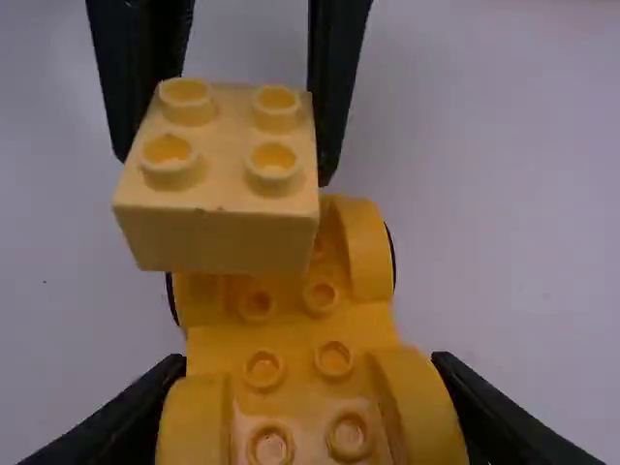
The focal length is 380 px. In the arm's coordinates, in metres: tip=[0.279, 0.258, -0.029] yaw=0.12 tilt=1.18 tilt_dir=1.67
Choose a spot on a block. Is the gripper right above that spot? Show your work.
Block: pixel (216, 196)
Spot straight below the gripper: (313, 376)
Error right in the image: about -0.018 m
Error up in the image: about 0.007 m
Image right, in the arm's axes = (cos(yaw), sin(yaw)) = (cos(0.12), sin(0.12)) = (0.993, 0.120)
Image up, in the arm's axes = (-sin(yaw), cos(yaw)) = (-0.120, 0.993)
Move = error right * image right + error up * image up = -0.018 * (0.993, 0.120) + 0.007 * (-0.120, 0.993) = (-0.019, 0.005) m
New position = tip + move = (0.279, 0.258) + (-0.019, 0.005) = (0.260, 0.263) m
Length of the move = sqrt((-0.019)^2 + 0.005^2) = 0.01965 m
Lined up (within 0.02 m)? 0.01965 < 0.02, so yes
